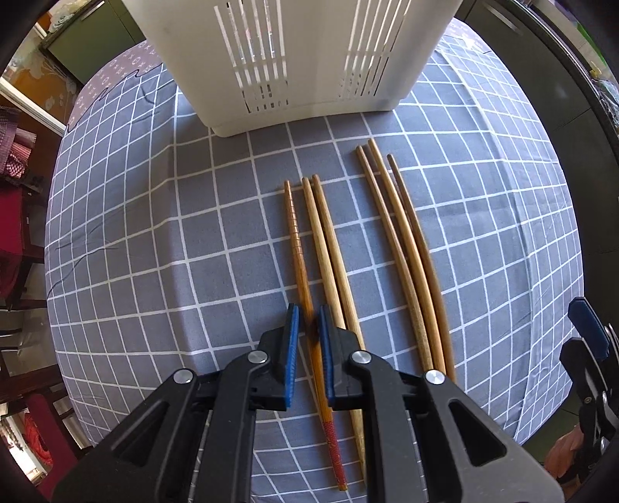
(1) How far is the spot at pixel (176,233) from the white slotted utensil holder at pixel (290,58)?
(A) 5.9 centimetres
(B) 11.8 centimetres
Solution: (B)
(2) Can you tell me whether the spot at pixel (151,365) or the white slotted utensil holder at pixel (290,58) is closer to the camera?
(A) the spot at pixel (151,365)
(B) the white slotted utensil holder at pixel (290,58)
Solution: (B)
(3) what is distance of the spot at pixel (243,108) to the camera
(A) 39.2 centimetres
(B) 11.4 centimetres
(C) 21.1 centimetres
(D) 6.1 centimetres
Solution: (B)
